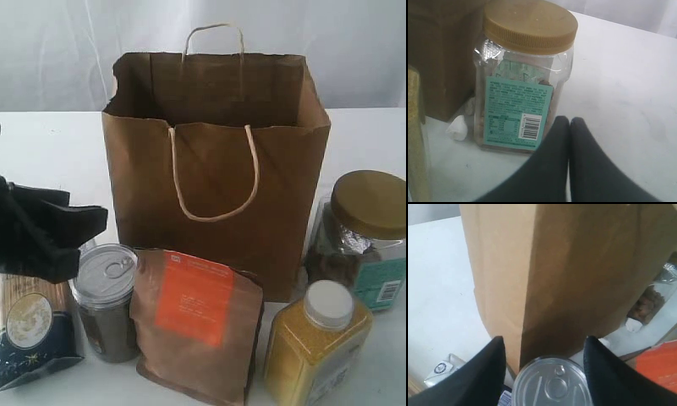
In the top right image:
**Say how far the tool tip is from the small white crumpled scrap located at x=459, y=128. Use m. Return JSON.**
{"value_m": 0.216}

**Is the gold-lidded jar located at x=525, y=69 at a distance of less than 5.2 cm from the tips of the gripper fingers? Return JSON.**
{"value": false}

